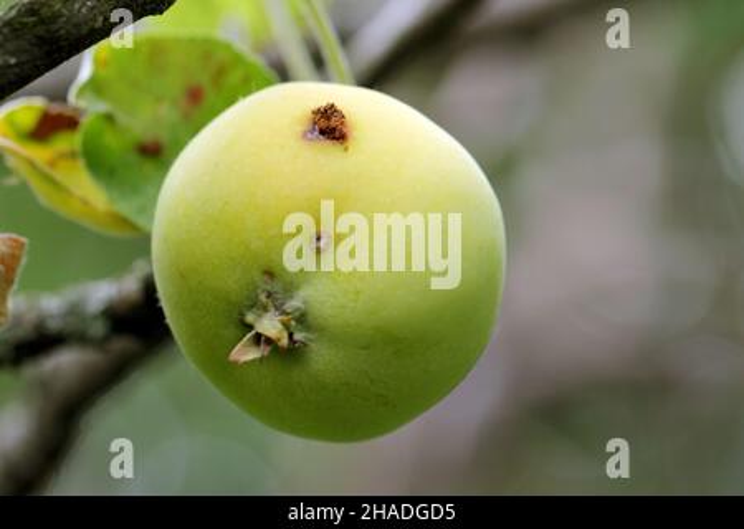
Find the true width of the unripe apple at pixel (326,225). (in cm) 5 centimeters or so.
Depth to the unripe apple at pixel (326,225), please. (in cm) About 27 centimeters.
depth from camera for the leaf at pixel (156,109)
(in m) Estimated at 0.34 meters.
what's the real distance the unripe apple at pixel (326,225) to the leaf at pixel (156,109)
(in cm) Close to 9 centimeters.
